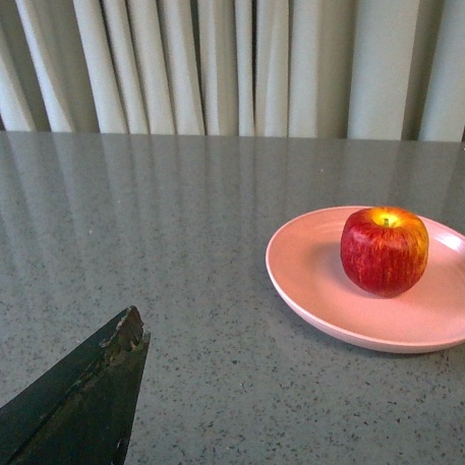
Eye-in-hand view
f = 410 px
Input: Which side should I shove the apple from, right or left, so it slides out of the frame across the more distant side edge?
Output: Right.
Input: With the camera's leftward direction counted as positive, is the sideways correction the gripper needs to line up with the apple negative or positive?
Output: Negative.
